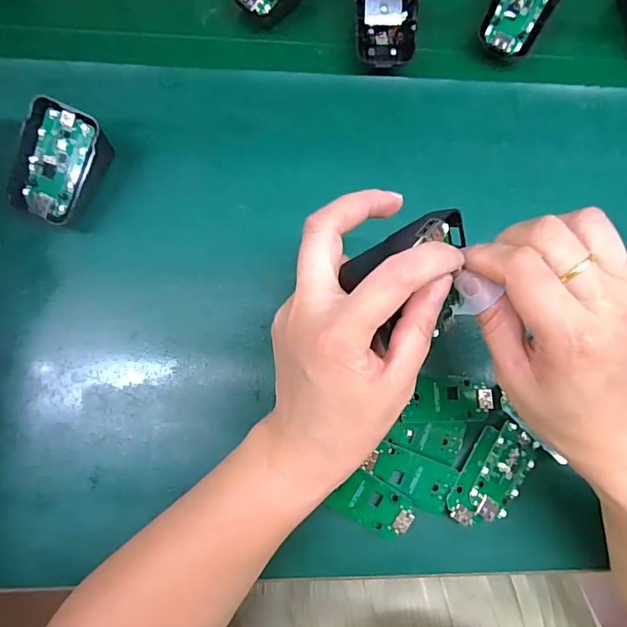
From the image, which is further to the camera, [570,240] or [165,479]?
[165,479]

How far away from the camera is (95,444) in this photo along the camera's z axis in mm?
290

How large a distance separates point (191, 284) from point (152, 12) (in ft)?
2.882

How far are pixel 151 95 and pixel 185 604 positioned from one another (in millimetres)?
316

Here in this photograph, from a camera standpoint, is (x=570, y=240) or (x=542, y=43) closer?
(x=570, y=240)

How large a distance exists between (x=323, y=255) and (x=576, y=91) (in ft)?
0.925

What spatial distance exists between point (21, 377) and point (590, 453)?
0.326 meters

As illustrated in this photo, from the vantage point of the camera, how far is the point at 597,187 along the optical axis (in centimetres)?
33.3

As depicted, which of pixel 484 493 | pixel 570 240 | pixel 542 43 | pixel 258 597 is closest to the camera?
pixel 570 240

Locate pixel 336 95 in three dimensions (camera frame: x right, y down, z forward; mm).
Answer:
(17, -156, 335)

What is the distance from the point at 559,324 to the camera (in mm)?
176

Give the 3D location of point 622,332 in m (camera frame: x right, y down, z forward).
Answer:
(0.124, 0.008, 0.178)

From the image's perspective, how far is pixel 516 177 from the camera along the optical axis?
335 mm

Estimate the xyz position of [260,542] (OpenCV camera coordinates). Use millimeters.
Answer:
(-27, 117, 229)

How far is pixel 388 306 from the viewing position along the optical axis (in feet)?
0.597

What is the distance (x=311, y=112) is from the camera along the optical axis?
1.098 ft

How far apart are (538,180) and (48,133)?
331mm

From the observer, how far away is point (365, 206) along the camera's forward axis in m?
0.213

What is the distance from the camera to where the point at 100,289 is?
30.9cm

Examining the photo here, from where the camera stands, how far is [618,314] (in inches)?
6.95

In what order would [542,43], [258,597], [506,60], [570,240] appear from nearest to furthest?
1. [570,240]
2. [258,597]
3. [506,60]
4. [542,43]

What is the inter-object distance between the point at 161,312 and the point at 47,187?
4.03 inches

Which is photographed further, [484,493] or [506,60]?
[506,60]
